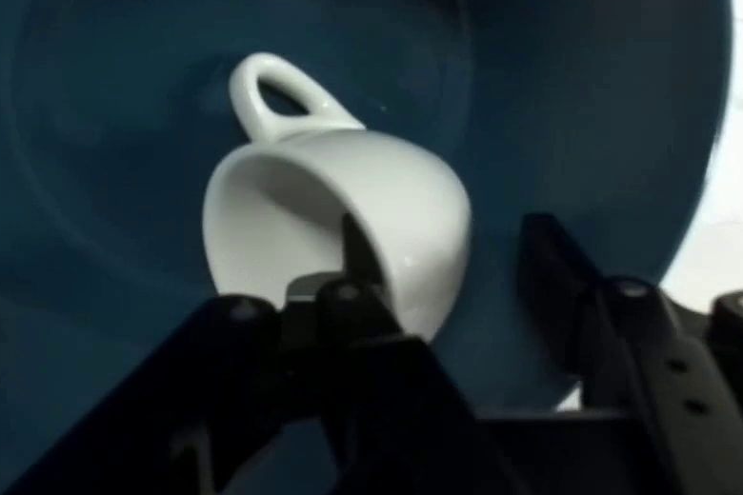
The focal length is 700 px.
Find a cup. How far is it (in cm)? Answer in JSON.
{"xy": [411, 196], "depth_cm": 15.8}
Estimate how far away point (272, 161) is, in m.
0.166
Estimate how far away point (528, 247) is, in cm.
16.3
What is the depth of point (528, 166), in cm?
18.7
